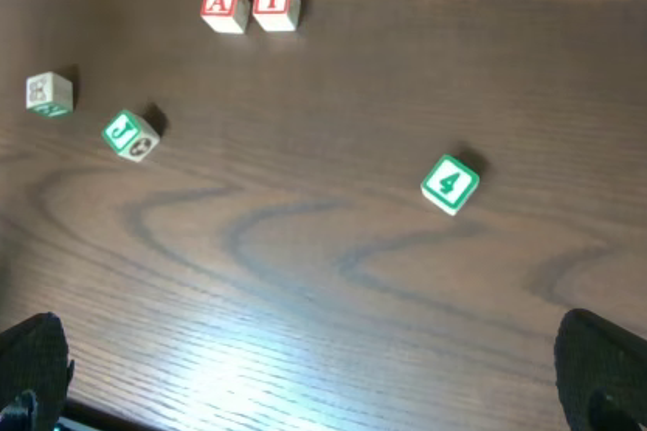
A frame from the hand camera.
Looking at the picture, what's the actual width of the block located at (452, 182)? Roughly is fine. Something like 3 centimetres.
